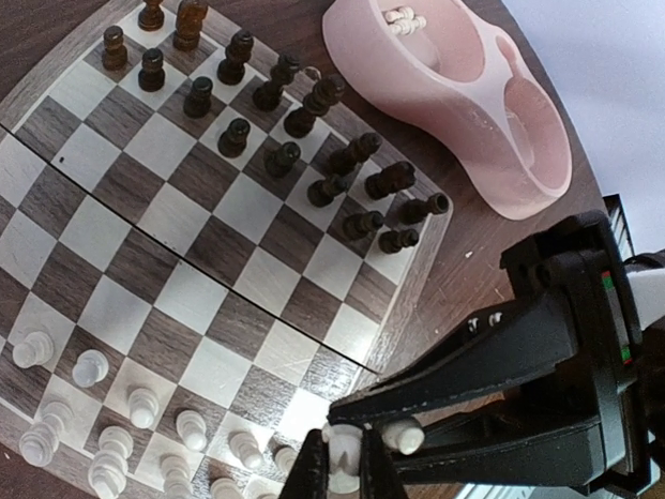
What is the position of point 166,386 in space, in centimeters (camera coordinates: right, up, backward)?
(-8.6, -7.0, -16.4)

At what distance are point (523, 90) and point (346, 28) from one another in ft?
0.69

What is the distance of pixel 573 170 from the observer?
0.44 m

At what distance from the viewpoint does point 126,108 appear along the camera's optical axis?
16.8 cm

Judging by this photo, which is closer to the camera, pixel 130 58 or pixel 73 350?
pixel 73 350

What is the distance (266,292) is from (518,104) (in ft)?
1.12

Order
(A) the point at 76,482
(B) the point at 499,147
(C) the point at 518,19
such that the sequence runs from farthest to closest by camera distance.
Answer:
(C) the point at 518,19, (B) the point at 499,147, (A) the point at 76,482

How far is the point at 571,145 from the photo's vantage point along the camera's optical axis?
0.45m

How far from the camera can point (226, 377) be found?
7.03 inches

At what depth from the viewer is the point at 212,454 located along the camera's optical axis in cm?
16.8

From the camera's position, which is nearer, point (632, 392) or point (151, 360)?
point (632, 392)

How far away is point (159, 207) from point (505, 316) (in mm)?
166

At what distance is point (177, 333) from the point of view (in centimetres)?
17.0

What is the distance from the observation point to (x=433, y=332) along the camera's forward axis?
277 mm

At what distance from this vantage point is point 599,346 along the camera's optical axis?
8.2 cm

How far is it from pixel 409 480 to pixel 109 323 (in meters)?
0.15

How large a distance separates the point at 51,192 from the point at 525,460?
0.23 m

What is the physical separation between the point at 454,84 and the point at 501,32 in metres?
0.14

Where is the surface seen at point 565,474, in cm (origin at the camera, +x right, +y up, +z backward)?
(6.8, -6.6, -7.6)

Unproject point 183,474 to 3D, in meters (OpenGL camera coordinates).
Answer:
(-0.076, -0.113, -0.148)

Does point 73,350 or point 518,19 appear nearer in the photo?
point 73,350

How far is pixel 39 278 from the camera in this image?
14.0 centimetres

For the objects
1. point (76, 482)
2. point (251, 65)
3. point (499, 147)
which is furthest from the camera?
point (499, 147)
